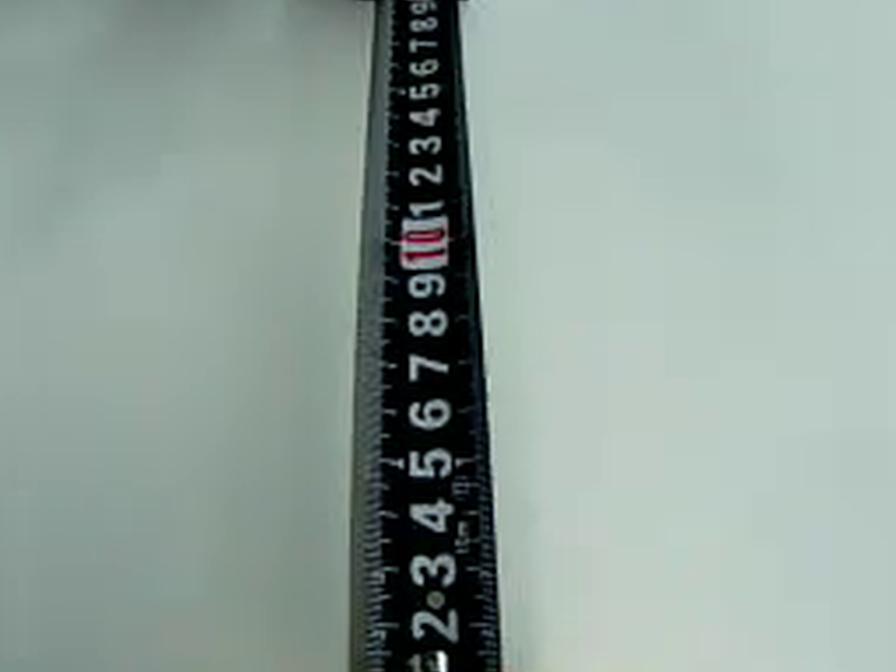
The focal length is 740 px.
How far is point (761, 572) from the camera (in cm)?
13.6
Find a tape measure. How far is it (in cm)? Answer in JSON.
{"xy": [428, 610], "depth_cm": 11.7}
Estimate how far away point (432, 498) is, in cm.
12.8
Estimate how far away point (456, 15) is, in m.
0.20
